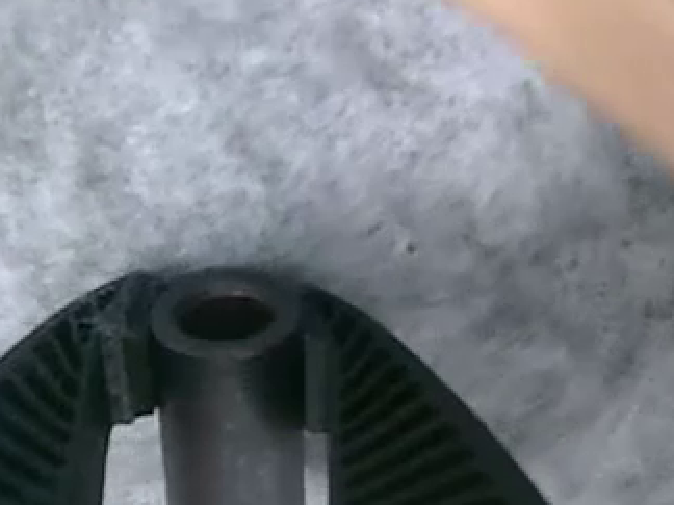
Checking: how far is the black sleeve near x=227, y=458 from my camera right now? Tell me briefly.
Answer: Depth: 11.0 cm.
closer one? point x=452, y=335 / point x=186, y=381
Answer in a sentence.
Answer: Point x=186, y=381 is closer to the camera.
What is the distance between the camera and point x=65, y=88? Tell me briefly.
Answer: Somewhere near 10.8 cm.
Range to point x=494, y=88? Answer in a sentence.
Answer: The depth is 11.3 cm.
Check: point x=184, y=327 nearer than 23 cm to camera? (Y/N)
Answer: Y
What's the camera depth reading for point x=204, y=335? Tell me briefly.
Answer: Roughly 11.8 cm.
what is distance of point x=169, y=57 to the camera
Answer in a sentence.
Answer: I'd estimate 10.7 cm.
